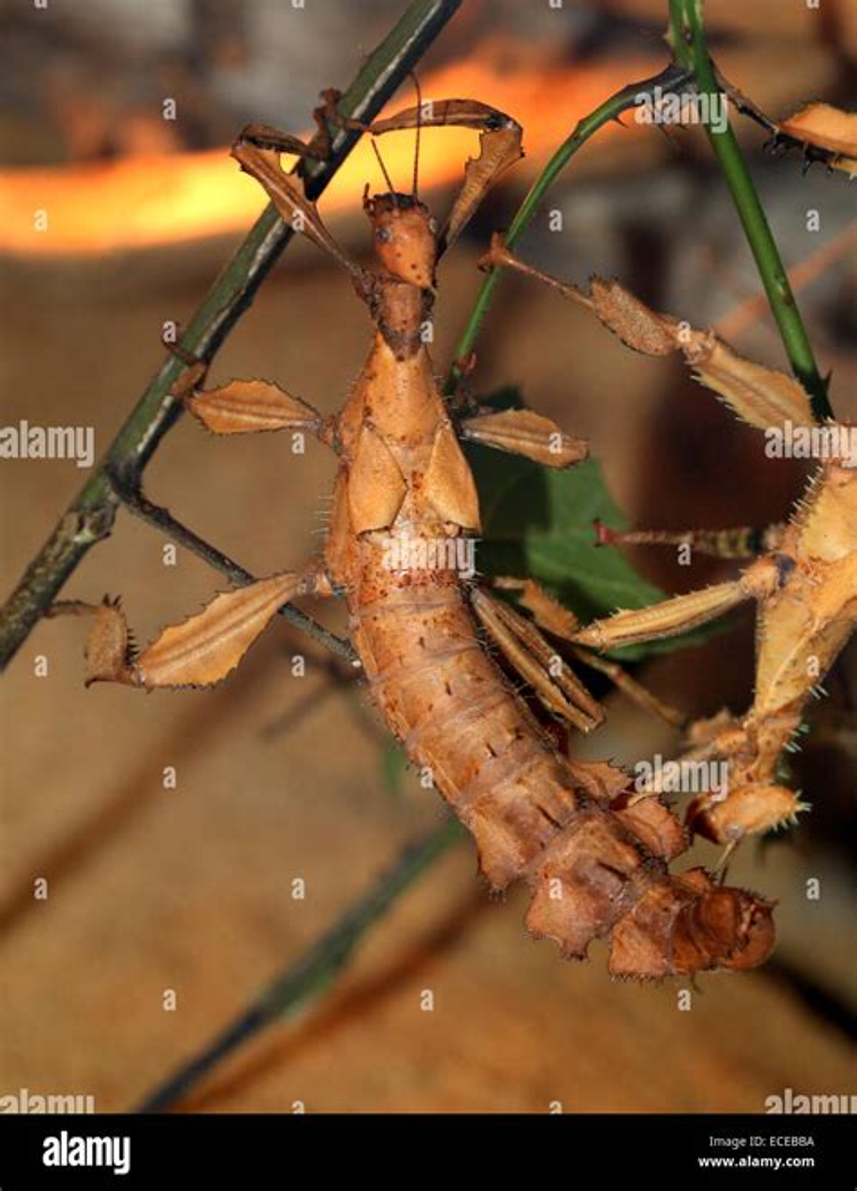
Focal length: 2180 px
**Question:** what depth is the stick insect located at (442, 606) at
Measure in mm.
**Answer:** 262 millimeters.

